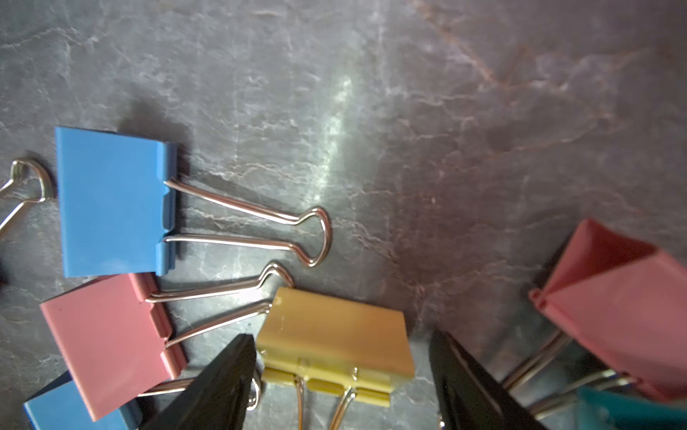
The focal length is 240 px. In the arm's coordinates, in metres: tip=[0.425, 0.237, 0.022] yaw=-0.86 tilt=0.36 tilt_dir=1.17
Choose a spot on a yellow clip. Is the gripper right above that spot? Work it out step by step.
Yellow clip: pixel (335, 332)
Where the gripper would land: (340, 350)
Offset right in the picture ≈ 0.000 m
Offset up in the picture ≈ 0.013 m
Picture right, in the arm's axes = (cos(yaw), sin(yaw)) = (cos(-0.86), sin(-0.86)) = (0.652, -0.758)
Picture up, in the arm's axes = (-sin(yaw), cos(yaw)) = (0.758, 0.652)
Move = offset right * picture right + offset up * picture up = 0.000 * (0.652, -0.758) + 0.013 * (0.758, 0.652) = (0.010, 0.008) m
Target = tip + move = (0.425, 0.237) + (0.010, 0.008) = (0.435, 0.245) m
Distance to move = sqrt(0.010^2 + 0.008^2) = 0.013 m
Lined up (within 0.02 m)? 0.013 < 0.02, so yes
